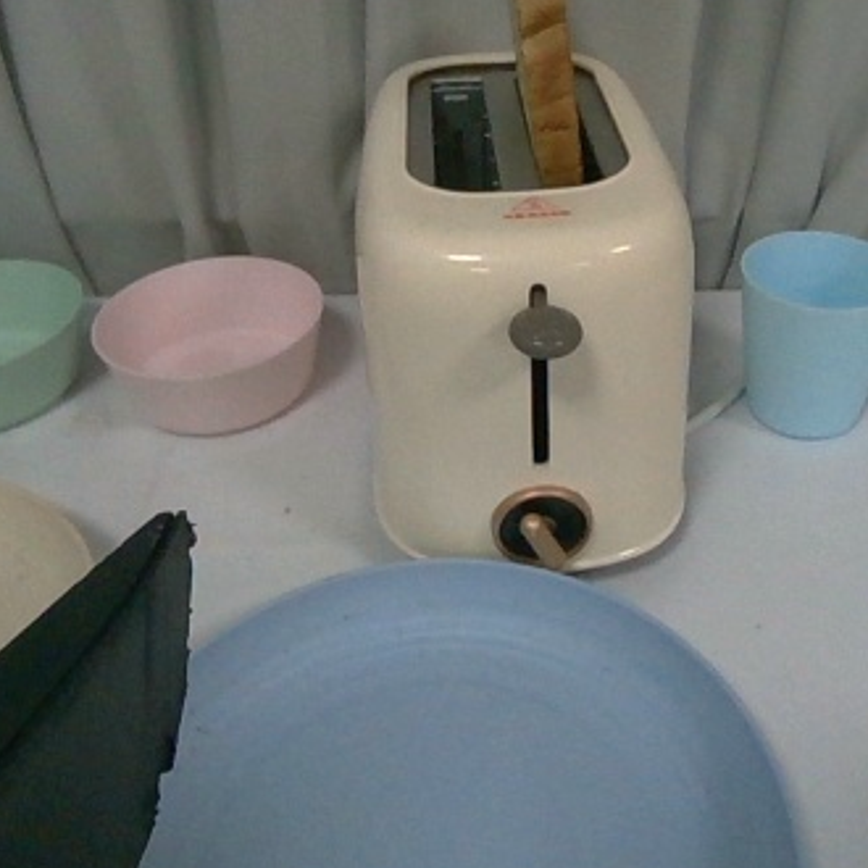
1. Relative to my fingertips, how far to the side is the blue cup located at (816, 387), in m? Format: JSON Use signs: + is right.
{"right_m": 0.143}
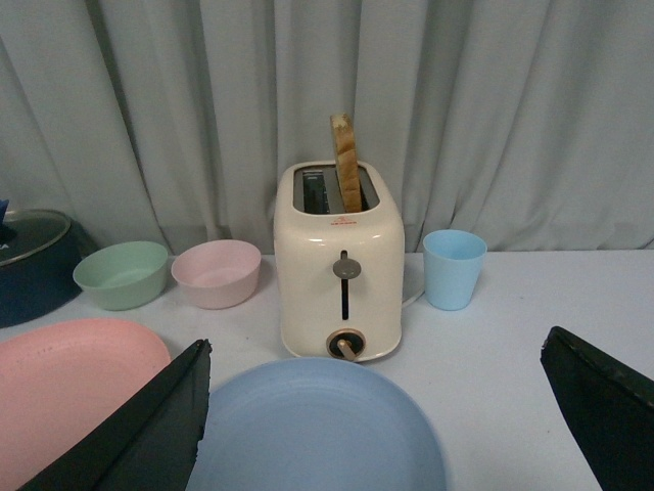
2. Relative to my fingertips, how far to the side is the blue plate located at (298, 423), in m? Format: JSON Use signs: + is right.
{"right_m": -0.035}
